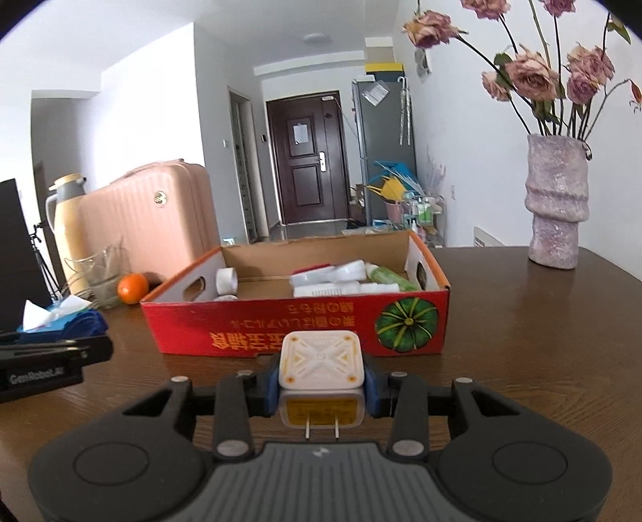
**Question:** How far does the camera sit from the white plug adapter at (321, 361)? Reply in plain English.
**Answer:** The range from the camera to the white plug adapter at (321, 361) is 0.12 m.

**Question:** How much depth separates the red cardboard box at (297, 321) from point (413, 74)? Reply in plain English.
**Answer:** Point (413, 74) sits deeper in the scene than the red cardboard box at (297, 321), by 1.78 m.

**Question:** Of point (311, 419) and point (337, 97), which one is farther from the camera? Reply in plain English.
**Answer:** Comparing point (311, 419) and point (337, 97), the more distant object is point (337, 97).

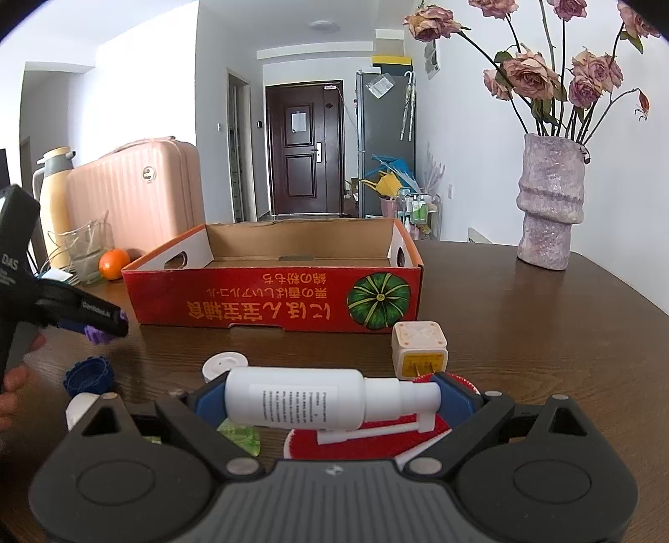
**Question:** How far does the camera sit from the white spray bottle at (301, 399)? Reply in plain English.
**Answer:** The range from the camera to the white spray bottle at (301, 399) is 0.11 m.

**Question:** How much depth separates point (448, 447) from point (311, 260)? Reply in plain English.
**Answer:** Point (311, 260) sits deeper in the scene than point (448, 447), by 0.44 m.

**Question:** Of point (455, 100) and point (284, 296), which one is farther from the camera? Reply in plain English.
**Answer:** Comparing point (455, 100) and point (284, 296), the more distant object is point (455, 100).

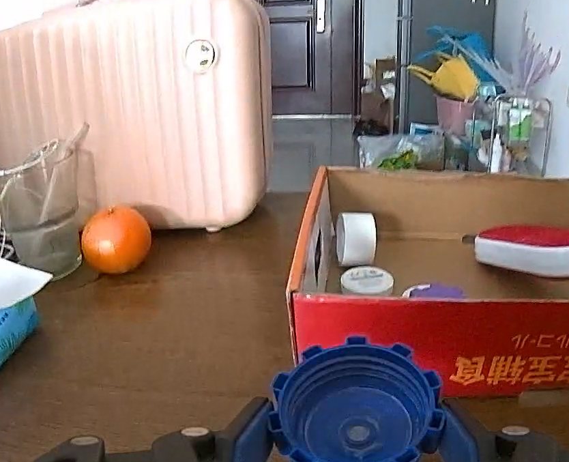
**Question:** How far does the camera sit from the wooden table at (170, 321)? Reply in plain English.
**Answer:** The range from the camera to the wooden table at (170, 321) is 0.37 m.

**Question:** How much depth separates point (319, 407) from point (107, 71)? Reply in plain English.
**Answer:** Point (107, 71) sits deeper in the scene than point (319, 407), by 0.29 m.

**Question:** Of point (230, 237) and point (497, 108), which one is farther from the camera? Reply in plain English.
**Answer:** Comparing point (230, 237) and point (497, 108), the more distant object is point (497, 108).

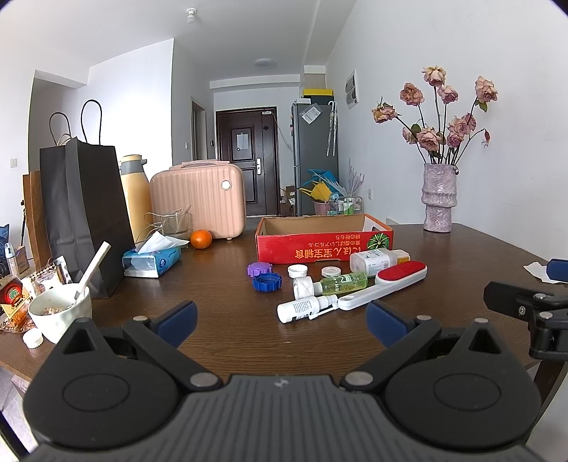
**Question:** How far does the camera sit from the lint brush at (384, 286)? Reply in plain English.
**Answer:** The range from the camera to the lint brush at (384, 286) is 0.43 m.

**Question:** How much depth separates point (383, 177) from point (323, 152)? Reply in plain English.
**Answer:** Point (323, 152) sits deeper in the scene than point (383, 177), by 1.42 m.

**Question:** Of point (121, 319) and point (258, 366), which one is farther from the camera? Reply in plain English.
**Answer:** Comparing point (121, 319) and point (258, 366), the more distant object is point (121, 319).

